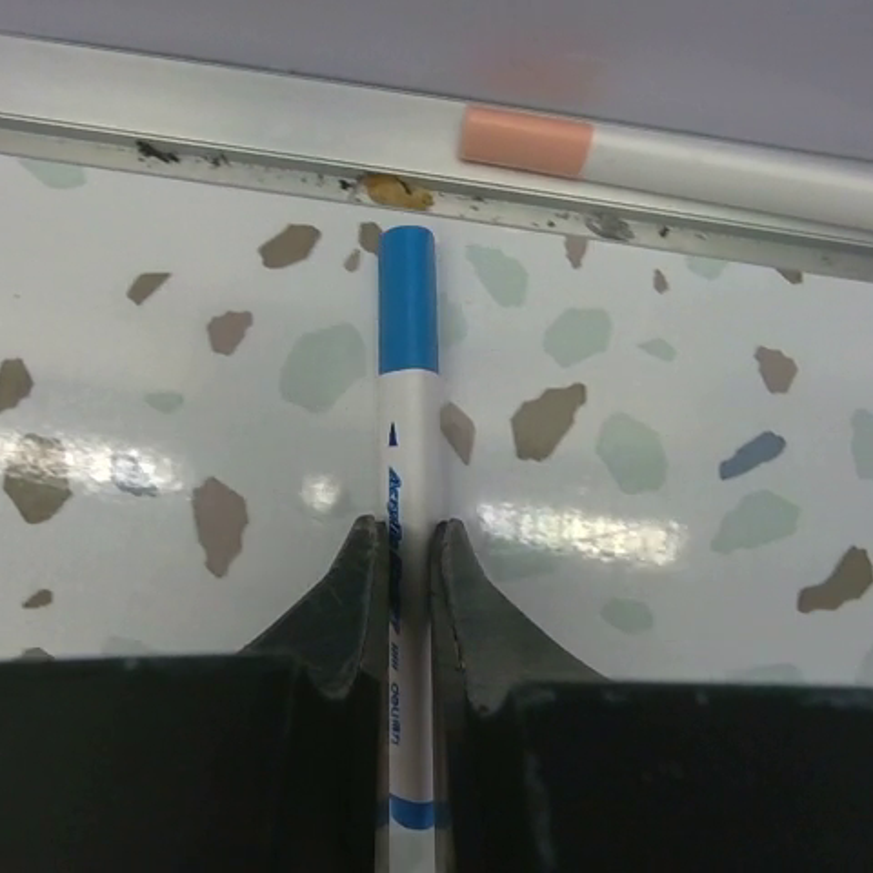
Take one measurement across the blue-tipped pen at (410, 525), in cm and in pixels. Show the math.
Actual size: about 12.2 cm
Endpoints: (410, 228), (410, 826)
Size in the image = 826 - 228 = 598 px
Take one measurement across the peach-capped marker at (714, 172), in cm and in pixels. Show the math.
Actual size: about 1.4 cm
Endpoints: (710, 202), (720, 143)
Size in the image = sqrt((720 - 710)^2 + (202 - 143)^2) = 60 px
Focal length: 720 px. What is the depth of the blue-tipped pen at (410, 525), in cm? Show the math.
Depth = focal length * actual size / size in the image = 720 * 12.2 / 598 = 14.7 cm
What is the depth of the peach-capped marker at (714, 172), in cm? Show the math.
Depth = focal length * actual size / size in the image = 720 * 1.4 / 60 = 16.8 cm
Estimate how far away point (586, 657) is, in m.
0.15
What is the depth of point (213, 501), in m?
0.15
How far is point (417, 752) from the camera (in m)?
0.14
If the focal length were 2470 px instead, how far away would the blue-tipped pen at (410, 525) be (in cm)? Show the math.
Depth = focal length * actual size / size in the image = 2470 * 12.2 / 598 = 50.4 cm
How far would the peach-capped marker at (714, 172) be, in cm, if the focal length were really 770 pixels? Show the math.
Depth = focal length * actual size / size in the image = 770 * 1.4 / 60 = 18.0 cm
